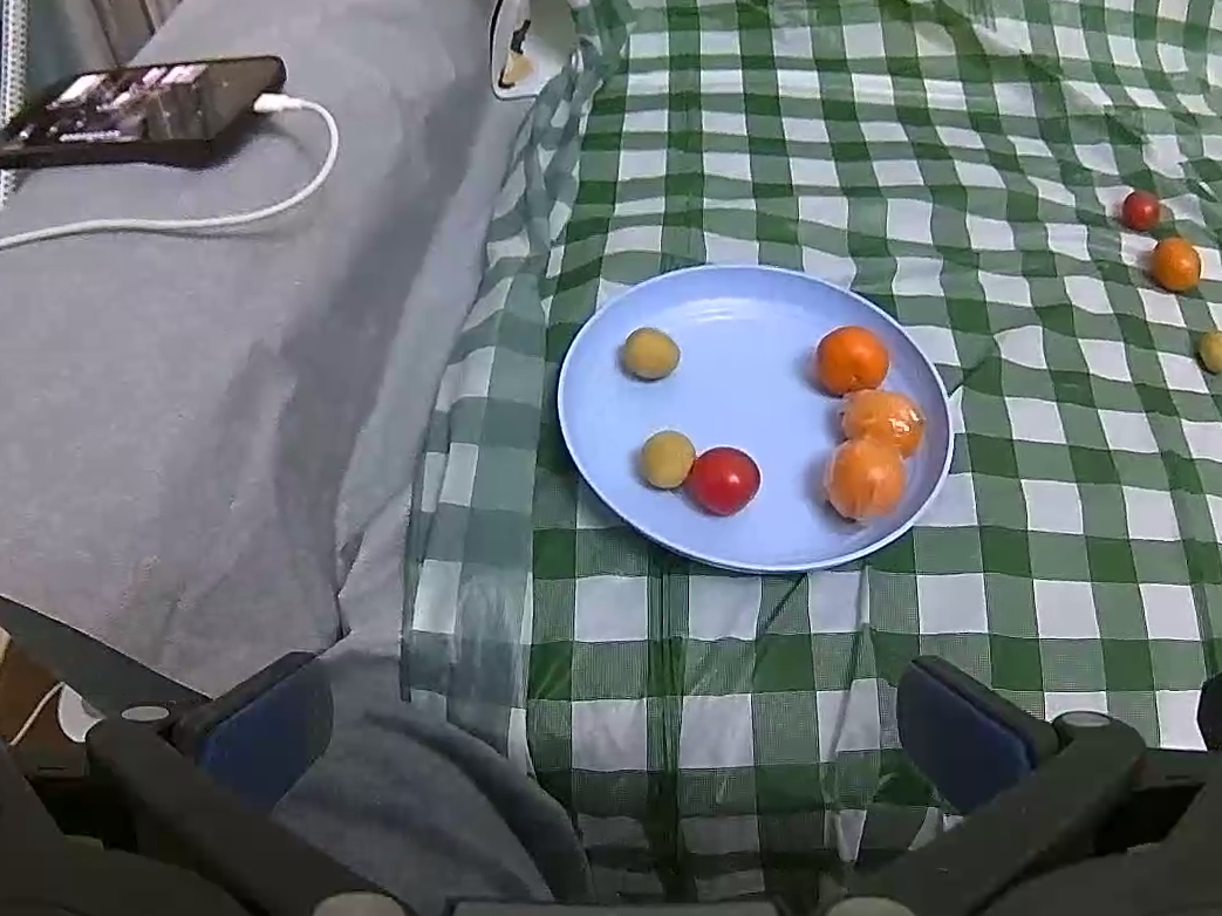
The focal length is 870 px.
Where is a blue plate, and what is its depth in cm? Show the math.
Position in the image: (745, 327)
Endpoints: (560, 419), (950, 419)
Span in pixels = 950 − 560 = 390 px
Real span ≈ 19.5 cm
Depth = focal length × real span / span in pixels = 870 × 19.5 / 390 = 43.5 cm
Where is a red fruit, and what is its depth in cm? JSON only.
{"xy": [725, 476], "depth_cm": 39.4}
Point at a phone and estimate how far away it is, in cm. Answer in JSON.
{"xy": [172, 110], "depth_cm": 33.9}
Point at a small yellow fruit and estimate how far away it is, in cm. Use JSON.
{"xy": [647, 354], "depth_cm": 44.2}
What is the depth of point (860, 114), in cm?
62.2
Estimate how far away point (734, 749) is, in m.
0.346
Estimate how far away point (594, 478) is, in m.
0.402
